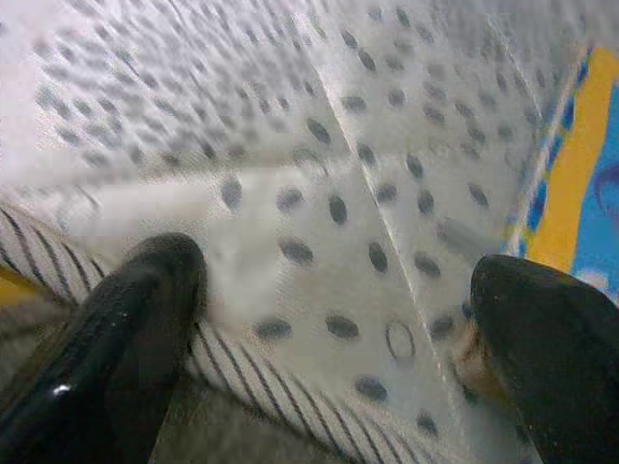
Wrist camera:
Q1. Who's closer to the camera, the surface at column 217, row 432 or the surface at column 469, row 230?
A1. It's the surface at column 217, row 432.

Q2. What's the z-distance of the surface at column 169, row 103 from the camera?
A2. The surface at column 169, row 103 sits about 12cm away.

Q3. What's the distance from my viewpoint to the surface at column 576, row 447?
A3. The surface at column 576, row 447 sits about 7cm away.

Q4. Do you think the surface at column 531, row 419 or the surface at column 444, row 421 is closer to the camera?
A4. The surface at column 531, row 419, I think.

